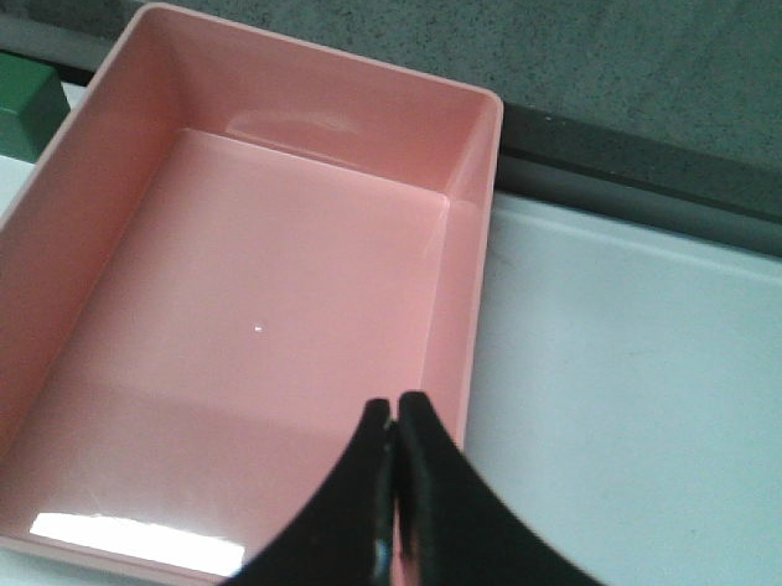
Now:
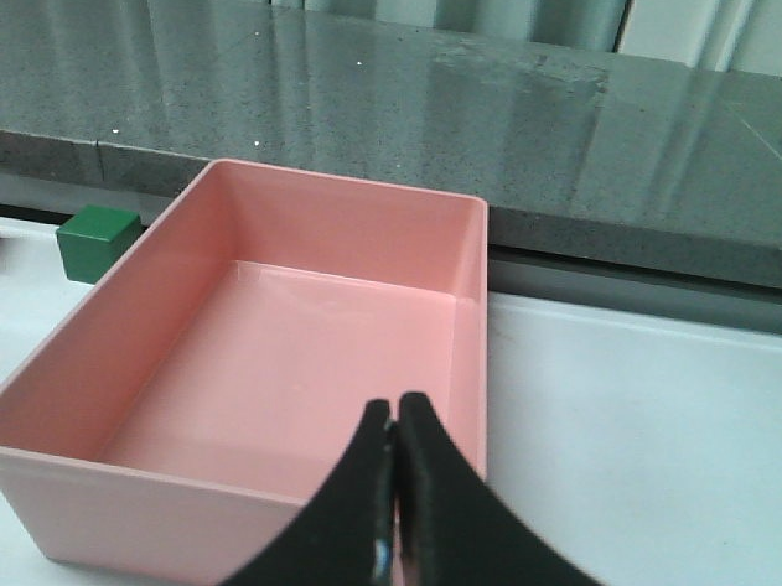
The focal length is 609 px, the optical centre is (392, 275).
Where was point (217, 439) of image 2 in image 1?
[161, 391]
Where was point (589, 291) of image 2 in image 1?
[603, 199]
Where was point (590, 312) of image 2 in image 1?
[599, 223]
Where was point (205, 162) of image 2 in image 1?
[133, 5]
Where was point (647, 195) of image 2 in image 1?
[701, 87]
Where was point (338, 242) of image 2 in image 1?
[312, 123]
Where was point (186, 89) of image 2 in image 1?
out of view
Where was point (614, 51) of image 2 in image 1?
out of view
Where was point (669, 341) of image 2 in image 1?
[679, 267]
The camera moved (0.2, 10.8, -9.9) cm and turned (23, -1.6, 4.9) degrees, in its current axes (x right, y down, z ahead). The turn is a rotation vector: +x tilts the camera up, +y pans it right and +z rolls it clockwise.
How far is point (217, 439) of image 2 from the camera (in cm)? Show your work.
In image 1: (161, 391)
Lens distortion: small
Corrected for the turn = (161, 391) rotated by (-23, 1.6, -4.9) degrees = (163, 703)
Shift in y = 703 - 439 = 264 px
Pixels from centre = 703 - 275 = 428 px
Depth = (focal length × move down - pixels from centre × move ahead) / shift = (609 × 10.8 - 428 × (-9.9)) / 264 = (6577.2 - (-4237.2)) / 264 = 10814.4 / 264 = 41.0 cm
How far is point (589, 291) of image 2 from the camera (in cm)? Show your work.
In image 1: (603, 199)
Lens distortion: small
Corrected for the turn = (603, 199) rotated by (-23, 1.6, -4.9) degrees = (631, 429)
Shift in y = 429 - 291 = 138 px
Pixels from centre = 429 - 275 = 154 px
Depth = (focal length × move down - pixels from centre × move ahead) / shift = (609 × 10.8 - 154 × (-9.9)) / 138 = (6577.2 - (-1524.6)) / 138 = 8101.8 / 138 = 58.7 cm
